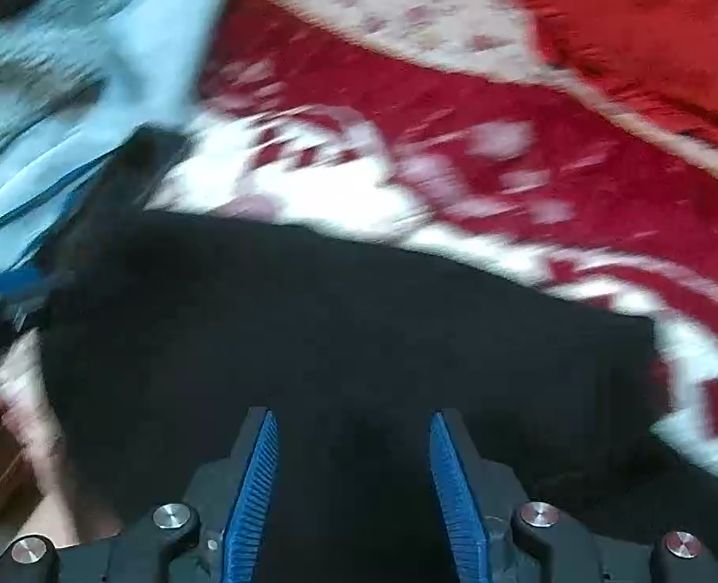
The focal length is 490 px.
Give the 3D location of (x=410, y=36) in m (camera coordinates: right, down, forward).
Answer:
(0.051, -0.249, 0.432)

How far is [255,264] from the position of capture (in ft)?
0.69

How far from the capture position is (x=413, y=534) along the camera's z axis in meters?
0.14

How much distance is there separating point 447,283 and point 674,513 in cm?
11.0

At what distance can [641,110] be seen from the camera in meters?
0.28

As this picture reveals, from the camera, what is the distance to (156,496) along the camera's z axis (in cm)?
17.0

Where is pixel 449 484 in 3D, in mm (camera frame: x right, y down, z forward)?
(19, 41, 97)

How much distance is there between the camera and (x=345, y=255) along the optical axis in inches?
7.67

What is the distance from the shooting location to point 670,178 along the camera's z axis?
0.673ft

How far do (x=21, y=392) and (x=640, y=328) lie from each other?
0.37 m

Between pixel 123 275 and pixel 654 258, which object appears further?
pixel 123 275

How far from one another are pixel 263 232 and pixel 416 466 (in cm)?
12.5

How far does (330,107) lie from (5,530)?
3.020ft

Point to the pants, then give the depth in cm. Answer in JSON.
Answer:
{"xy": [343, 330], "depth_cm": 17.7}

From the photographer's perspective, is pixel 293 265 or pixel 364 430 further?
pixel 293 265

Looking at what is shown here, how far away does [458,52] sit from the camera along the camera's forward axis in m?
0.40

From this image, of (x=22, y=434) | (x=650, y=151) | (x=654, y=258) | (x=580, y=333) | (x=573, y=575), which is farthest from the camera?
(x=22, y=434)

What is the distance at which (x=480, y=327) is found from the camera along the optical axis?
0.16 m
